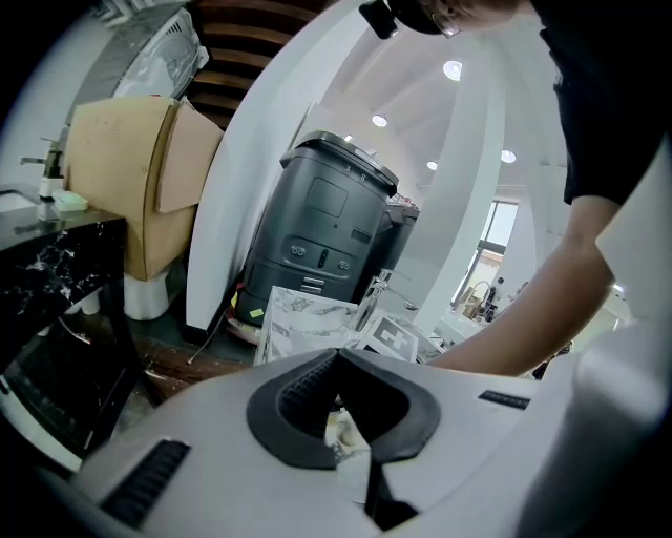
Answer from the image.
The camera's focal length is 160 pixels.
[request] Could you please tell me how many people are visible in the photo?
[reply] One person
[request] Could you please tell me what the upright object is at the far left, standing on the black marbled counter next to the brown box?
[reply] It is a pump bottle, like those used for soap.
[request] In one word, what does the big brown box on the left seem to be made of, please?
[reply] Cardboard
[request] Estimate the distance from the camera to the spot at pixel (x=313, y=251). In inches, please. Format: JSON
[reply] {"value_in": 26.2}
[request] Please report the distance between the lens and the dark grey machine at (x=326, y=231). In inches, please. Format: JSON
[reply] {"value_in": 25.8}
